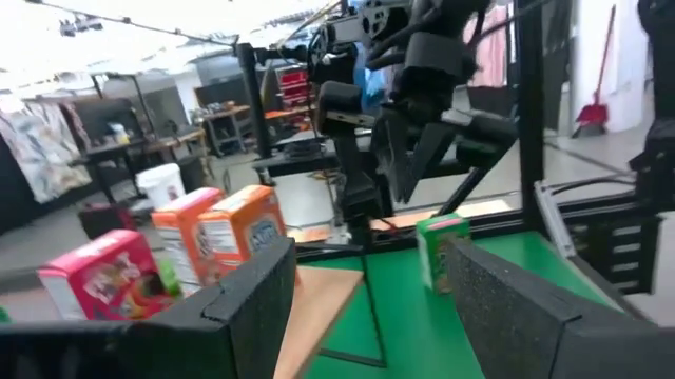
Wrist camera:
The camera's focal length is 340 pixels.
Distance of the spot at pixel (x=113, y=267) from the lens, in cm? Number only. 29.5
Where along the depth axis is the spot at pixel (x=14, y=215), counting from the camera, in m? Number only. 4.157
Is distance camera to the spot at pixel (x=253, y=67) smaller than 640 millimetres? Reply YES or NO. NO
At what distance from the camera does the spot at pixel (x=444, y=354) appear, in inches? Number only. 17.7
